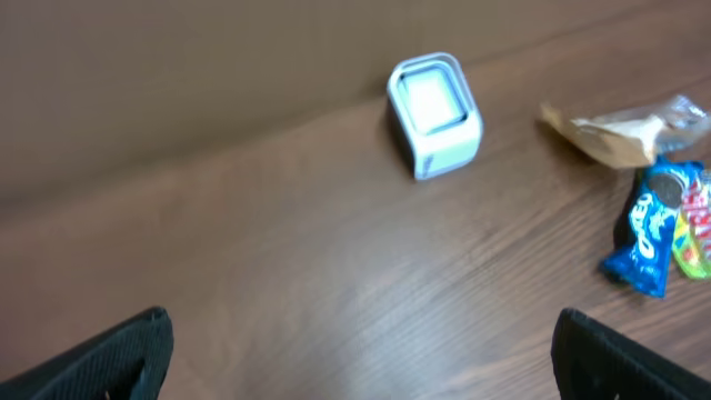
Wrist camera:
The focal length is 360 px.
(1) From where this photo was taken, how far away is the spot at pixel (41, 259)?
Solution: 17.1 in from the camera.
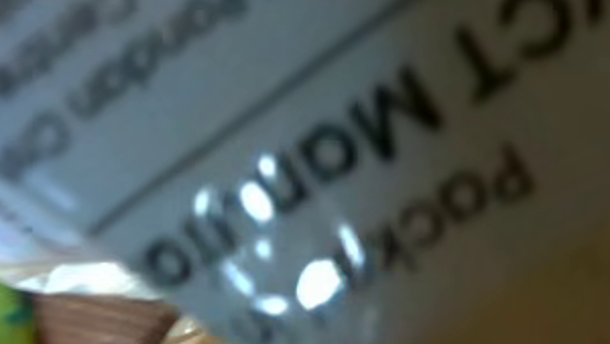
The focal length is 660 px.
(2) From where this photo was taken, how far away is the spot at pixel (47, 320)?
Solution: 6.4 in from the camera.
